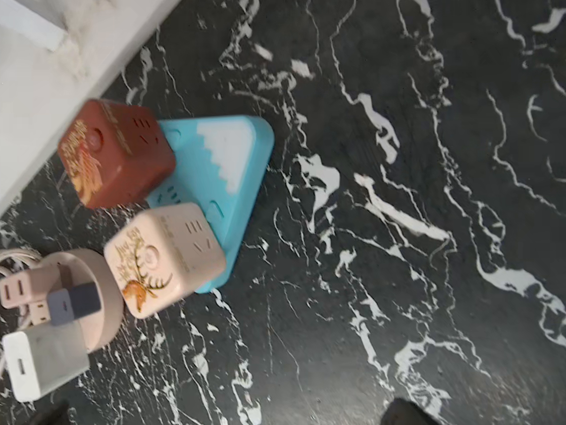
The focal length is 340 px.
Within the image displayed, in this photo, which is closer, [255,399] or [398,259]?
[398,259]

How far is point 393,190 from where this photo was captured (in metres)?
0.266

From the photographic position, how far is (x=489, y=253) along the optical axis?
253mm

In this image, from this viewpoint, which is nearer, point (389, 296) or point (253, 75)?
point (389, 296)

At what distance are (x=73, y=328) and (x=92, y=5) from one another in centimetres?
29.1

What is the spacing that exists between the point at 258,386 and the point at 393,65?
26.2 cm

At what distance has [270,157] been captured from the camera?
28.7 centimetres

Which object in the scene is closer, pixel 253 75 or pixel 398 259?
pixel 398 259

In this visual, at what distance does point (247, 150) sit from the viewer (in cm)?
24.0

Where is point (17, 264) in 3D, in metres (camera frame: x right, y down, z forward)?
(-0.317, 0.058, 0.358)

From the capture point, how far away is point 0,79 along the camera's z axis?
13.40 inches

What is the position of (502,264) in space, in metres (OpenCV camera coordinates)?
(0.144, 0.033, 0.252)

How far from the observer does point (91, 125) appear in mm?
219

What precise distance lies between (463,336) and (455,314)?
0.015 m

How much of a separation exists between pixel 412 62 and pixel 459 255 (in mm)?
131

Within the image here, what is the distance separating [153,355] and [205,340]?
0.200ft

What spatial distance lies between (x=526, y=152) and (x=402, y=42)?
4.21 inches

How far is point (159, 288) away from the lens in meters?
0.208

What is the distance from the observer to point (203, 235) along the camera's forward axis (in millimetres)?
241

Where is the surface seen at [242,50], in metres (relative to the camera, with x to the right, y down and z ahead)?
(-0.037, -0.128, 0.293)

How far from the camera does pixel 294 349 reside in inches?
11.20
